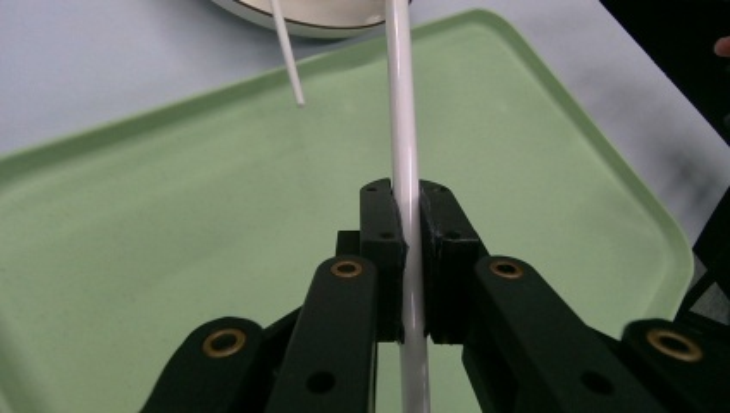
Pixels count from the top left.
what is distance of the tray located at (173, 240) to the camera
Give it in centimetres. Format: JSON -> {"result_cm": 16.1}
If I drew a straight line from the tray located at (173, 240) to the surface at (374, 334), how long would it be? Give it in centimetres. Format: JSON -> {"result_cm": 13.3}
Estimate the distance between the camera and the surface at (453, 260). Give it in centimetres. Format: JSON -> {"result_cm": 8.0}
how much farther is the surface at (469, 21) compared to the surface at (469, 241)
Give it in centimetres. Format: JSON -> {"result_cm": 22.6}
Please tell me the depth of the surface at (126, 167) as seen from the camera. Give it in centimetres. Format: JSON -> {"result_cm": 16.5}
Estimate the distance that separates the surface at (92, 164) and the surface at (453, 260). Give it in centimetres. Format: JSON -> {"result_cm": 16.1}
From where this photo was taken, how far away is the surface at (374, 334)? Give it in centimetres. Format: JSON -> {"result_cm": 5.8}
